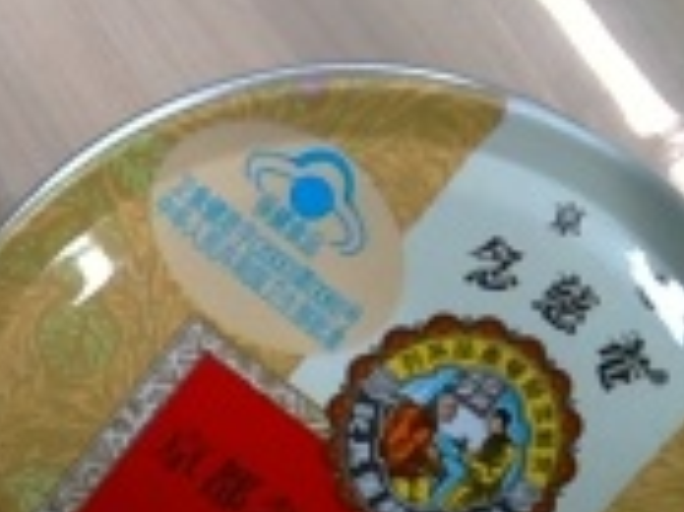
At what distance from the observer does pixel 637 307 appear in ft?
0.241

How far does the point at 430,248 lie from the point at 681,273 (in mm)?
17

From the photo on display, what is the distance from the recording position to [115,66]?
175 mm

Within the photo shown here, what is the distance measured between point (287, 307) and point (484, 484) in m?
0.018

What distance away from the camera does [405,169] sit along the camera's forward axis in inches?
2.78

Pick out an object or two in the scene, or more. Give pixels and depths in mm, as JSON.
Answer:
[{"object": "round candy tin", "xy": [351, 494], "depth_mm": 72}]

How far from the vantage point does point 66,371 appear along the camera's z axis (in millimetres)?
69

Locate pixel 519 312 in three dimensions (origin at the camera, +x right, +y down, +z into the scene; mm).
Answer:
(11, 4, 72)

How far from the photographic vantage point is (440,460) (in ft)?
0.237

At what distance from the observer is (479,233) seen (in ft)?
0.235

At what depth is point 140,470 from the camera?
7.0 cm

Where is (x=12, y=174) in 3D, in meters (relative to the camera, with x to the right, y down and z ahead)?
(-0.055, -0.013, 0.173)

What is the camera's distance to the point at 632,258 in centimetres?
7.3

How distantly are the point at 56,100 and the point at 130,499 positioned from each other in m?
0.117
